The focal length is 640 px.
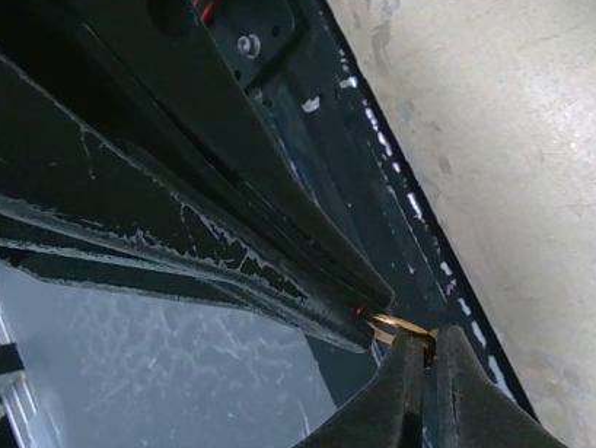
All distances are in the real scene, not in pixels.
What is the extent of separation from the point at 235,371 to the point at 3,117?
35.6cm

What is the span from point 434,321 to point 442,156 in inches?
3.23

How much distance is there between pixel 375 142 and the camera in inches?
12.92

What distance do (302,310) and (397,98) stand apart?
0.695 ft

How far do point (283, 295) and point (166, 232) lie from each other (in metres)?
0.027

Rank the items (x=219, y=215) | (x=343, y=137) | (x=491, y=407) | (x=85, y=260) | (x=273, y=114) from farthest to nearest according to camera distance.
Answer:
(x=273, y=114)
(x=343, y=137)
(x=85, y=260)
(x=219, y=215)
(x=491, y=407)

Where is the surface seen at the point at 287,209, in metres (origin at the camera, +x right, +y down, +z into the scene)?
(-0.001, -0.003, 0.124)

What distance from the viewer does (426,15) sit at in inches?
11.85

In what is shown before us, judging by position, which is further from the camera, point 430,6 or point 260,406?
point 260,406

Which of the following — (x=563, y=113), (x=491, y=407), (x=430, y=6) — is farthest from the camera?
(x=430, y=6)

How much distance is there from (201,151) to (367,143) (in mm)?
228

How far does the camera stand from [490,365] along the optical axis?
0.287 m

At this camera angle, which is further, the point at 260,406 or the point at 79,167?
the point at 260,406

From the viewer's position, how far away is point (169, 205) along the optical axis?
0.109 m

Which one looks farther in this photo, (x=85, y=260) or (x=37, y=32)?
(x=85, y=260)

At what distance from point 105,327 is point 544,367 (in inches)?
15.19

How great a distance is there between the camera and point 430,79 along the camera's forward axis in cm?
30.3

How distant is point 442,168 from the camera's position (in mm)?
302

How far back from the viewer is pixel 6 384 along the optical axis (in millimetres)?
697

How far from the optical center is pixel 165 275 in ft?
0.494

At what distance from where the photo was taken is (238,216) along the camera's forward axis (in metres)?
0.119

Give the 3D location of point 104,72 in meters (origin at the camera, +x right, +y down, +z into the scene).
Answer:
(-0.027, -0.021, 0.101)

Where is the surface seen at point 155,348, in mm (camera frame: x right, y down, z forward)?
(-104, 93, 501)
